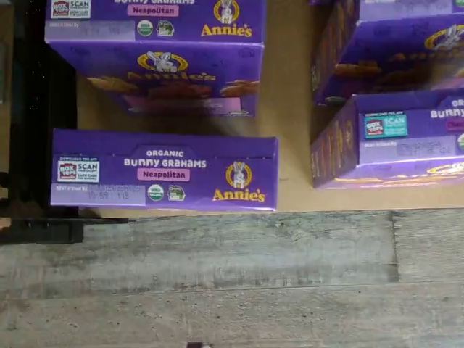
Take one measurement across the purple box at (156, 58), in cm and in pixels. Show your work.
Actual size ≈ 13.4 cm
Edges: (64, 58), (262, 58)
Size in the image = 262 - 64 = 198 px
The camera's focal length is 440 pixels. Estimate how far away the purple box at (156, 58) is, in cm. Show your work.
Distance = focal length * actual size / size in the image = 440 * 13.4 / 198 = 29.8 cm
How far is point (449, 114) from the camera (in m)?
0.262
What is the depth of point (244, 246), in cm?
52.8
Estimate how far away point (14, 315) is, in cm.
53.0
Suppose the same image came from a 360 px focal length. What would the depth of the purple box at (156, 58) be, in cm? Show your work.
Distance = focal length * actual size / size in the image = 360 * 13.4 / 198 = 24.4 cm
